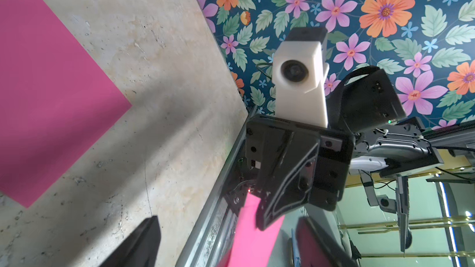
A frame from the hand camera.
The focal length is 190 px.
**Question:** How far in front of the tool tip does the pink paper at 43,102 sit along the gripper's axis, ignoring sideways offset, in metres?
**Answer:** 0.110 m from the fingertips.

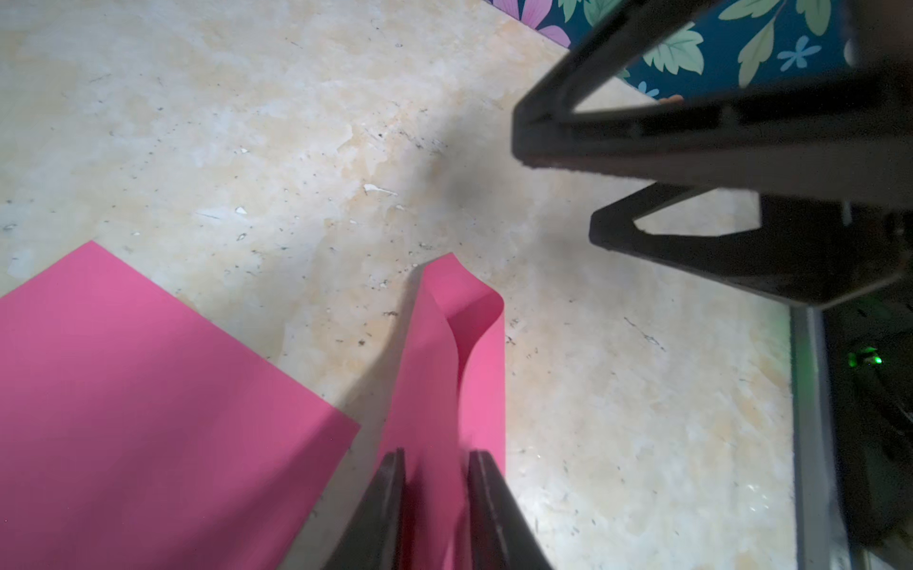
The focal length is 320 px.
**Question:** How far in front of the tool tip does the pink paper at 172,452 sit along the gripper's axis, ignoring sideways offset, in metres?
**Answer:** 0.014 m from the fingertips.

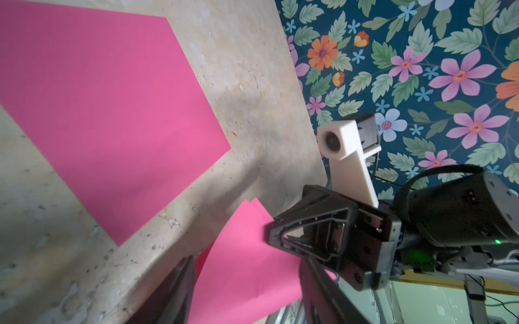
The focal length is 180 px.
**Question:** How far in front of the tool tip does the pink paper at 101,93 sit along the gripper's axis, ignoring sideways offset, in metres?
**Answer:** 0.074 m from the fingertips.

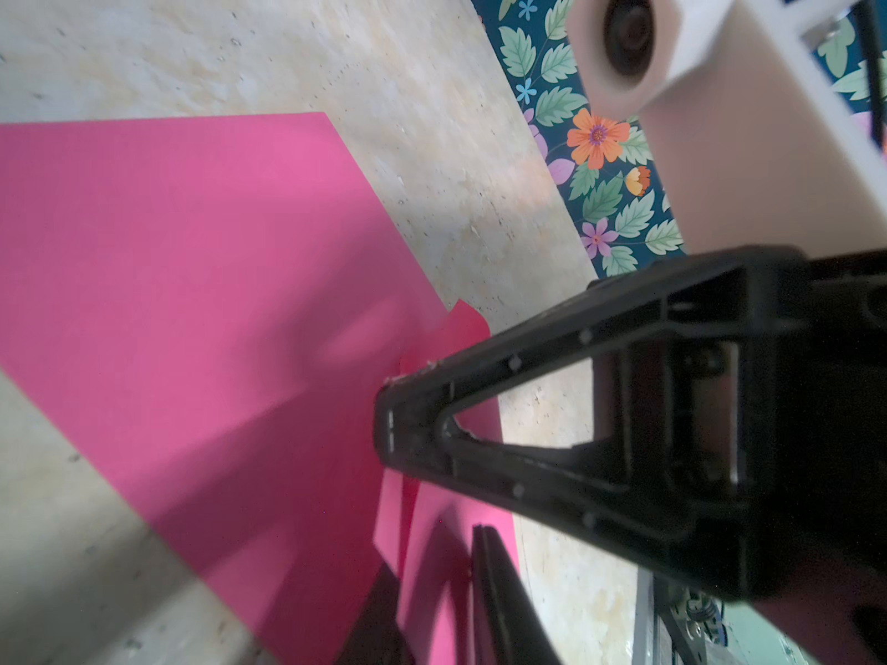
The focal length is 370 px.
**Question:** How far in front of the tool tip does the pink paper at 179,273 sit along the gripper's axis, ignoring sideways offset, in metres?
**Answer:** 0.036 m from the fingertips.

